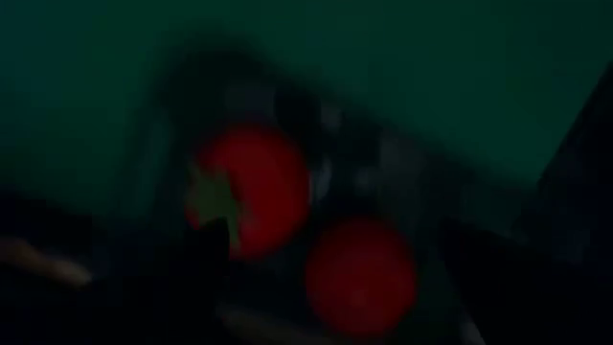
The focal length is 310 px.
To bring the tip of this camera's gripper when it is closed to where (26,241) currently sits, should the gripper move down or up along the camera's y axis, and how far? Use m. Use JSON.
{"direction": "down", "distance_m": 0.022}

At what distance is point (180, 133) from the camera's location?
0.199 m

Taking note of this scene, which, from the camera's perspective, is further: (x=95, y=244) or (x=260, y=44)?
(x=95, y=244)

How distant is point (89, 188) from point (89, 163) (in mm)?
18

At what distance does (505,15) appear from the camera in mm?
190

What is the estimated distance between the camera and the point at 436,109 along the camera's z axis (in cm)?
20.5

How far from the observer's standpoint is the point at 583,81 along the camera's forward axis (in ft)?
0.680

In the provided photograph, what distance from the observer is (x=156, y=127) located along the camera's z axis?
0.197 metres

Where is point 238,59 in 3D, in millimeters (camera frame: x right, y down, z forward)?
(-43, -70, 188)

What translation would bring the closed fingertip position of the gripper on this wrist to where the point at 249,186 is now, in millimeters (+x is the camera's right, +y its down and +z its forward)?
(-38, -14, 35)

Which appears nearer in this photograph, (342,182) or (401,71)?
(401,71)

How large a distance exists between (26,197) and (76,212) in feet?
0.100

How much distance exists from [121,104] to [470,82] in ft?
0.732

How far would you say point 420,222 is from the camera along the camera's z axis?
0.231 metres

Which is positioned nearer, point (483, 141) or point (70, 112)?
point (70, 112)

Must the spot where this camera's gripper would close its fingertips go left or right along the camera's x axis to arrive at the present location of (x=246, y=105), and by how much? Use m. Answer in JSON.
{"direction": "left", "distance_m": 0.050}

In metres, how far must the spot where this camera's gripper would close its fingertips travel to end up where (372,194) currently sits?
0.116

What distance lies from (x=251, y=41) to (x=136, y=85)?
7.5 cm

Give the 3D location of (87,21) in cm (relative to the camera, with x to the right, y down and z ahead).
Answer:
(-12.7, -8.8, 17.6)

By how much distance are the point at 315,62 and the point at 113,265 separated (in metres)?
0.188

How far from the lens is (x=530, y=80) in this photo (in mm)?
204

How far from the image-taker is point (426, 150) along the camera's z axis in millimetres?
213

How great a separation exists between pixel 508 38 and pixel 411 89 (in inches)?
2.66

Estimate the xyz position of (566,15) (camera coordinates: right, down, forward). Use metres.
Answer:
(0.162, -0.100, 0.193)

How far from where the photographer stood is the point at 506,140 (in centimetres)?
21.6
